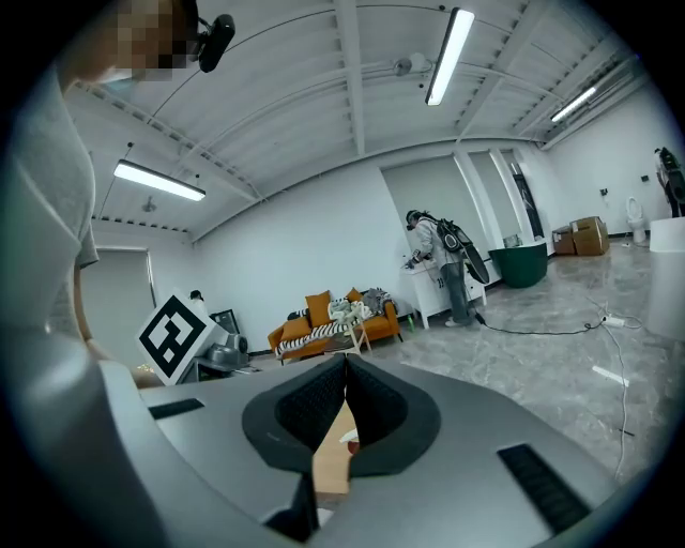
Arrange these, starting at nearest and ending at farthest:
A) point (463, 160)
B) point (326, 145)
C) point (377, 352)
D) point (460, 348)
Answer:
point (460, 348)
point (377, 352)
point (326, 145)
point (463, 160)

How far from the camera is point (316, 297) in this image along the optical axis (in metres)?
2.448

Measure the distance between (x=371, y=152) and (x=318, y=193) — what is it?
1095mm

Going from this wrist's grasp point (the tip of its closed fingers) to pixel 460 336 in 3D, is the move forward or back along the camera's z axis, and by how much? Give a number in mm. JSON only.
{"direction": "forward", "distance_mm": 1348}

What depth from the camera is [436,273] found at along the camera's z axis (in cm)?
189.1

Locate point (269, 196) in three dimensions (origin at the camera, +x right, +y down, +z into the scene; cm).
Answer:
(-139.3, -143.2, 257.2)

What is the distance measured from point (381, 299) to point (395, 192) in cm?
177.3

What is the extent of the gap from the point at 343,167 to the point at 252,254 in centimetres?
220.0

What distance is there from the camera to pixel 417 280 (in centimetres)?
192.2

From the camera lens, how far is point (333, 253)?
8.196 feet

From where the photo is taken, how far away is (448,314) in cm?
206.1

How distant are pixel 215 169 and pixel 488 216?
4.296 meters

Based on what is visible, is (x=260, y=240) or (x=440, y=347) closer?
(x=440, y=347)

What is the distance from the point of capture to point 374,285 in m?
2.447

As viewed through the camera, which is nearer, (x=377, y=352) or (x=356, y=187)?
(x=377, y=352)

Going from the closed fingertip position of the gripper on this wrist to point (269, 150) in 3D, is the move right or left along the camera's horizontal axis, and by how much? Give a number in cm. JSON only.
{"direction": "left", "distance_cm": 105.1}

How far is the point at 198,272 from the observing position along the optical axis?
2745 millimetres

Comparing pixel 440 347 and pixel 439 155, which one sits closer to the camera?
pixel 440 347

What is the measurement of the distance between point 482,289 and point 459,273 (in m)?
0.665

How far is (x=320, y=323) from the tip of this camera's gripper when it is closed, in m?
2.259

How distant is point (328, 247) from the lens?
250.5cm

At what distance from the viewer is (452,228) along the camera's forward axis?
5.191 feet

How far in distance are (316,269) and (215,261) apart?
2.162 m

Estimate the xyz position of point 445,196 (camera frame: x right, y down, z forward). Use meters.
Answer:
(1.724, -1.378, 2.373)

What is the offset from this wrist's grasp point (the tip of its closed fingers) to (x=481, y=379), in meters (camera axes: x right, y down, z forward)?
(0.977, 0.695, 0.727)

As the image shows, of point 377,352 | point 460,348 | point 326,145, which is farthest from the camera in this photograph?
point 326,145

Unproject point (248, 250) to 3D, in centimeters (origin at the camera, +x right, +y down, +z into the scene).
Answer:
(-176.6, -44.7, 263.8)
